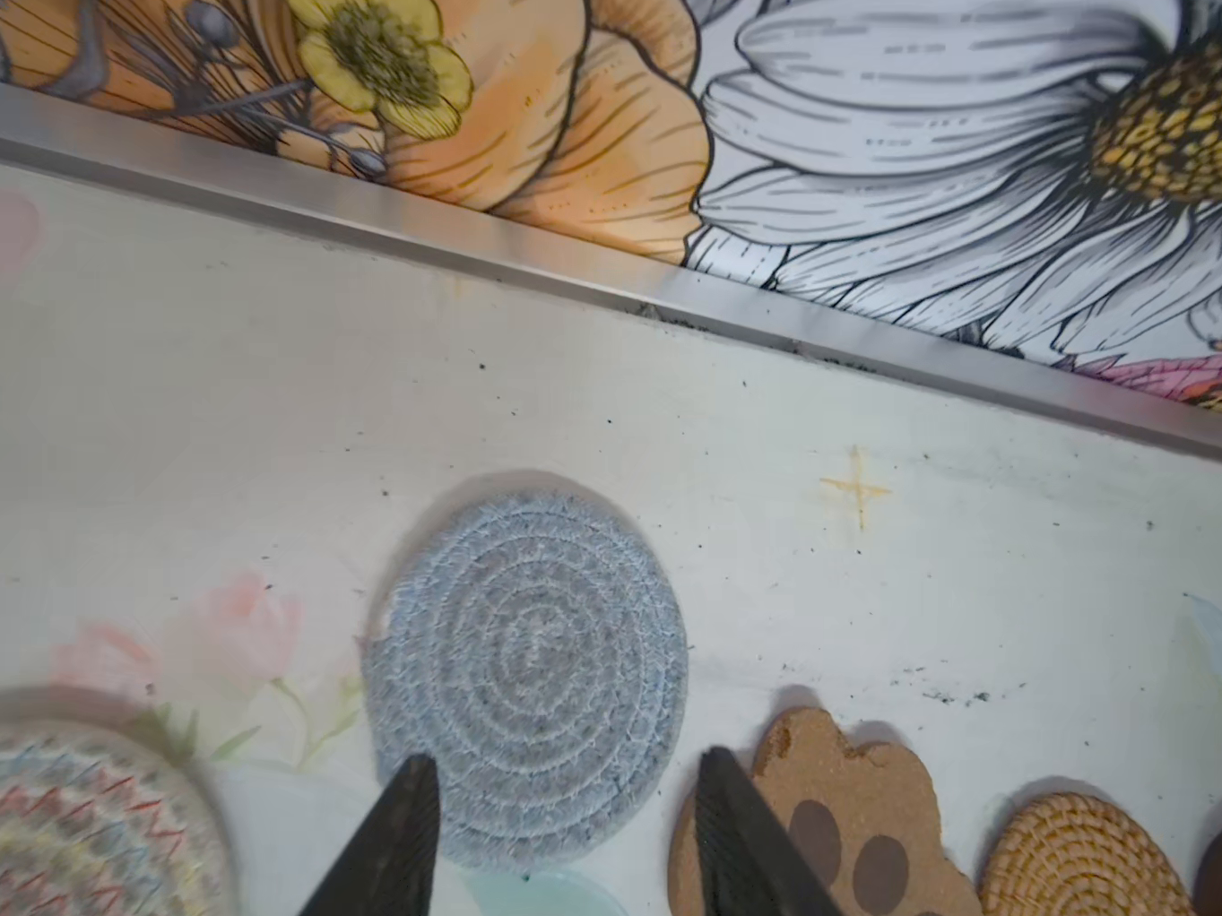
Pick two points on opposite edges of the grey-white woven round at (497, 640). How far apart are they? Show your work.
Actual size ≈ 10.3 cm
Edge pixels: (423, 549), (635, 809)
Apparent size = √((635 - 423)² + (809 - 549)²) = 335 px
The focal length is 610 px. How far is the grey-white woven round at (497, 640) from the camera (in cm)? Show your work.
Distance from the camera = focal length × actual size / apparent size = 610 × 10.3 / 335 = 18.8 cm
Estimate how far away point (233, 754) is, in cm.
16.9
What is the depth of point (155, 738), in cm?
16.5
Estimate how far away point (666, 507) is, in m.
0.229
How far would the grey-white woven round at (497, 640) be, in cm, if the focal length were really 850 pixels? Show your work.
Distance from the camera = focal length × actual size / apparent size = 850 × 10.3 / 335 = 26.1 cm
